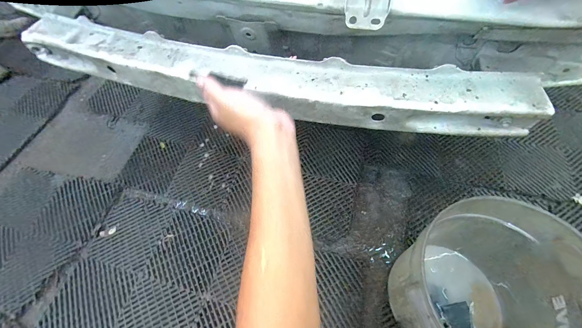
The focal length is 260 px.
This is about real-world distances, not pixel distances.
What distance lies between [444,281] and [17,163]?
4.564 feet

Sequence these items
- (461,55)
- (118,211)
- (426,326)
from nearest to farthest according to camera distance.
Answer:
(426,326), (461,55), (118,211)

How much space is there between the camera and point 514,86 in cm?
40.5

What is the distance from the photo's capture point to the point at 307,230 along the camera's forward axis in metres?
0.290

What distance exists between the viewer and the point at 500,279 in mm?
608

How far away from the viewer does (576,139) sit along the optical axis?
86.7cm

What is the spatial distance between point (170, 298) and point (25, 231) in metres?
0.506

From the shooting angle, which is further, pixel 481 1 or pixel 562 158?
pixel 562 158

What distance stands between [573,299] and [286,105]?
2.062 feet

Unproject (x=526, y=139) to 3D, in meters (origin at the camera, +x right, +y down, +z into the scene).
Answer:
(0.818, -0.086, 0.890)

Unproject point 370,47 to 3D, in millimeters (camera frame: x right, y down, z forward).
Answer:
(159, -234, 514)

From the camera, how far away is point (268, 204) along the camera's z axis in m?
0.273

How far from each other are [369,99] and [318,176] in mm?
452

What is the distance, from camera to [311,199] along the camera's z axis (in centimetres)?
81.2

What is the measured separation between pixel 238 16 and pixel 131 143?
0.717 meters

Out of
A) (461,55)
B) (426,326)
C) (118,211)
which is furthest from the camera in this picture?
(118,211)

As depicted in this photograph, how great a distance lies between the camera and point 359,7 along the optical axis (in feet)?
1.106

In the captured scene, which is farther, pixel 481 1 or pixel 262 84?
pixel 262 84

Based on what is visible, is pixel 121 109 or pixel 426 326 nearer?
pixel 426 326

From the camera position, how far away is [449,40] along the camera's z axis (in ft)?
1.534

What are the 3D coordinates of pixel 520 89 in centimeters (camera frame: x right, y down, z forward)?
(36.2, -11.7, 40.4)

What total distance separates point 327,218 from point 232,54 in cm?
53.7

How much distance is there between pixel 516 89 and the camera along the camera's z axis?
40.4 cm
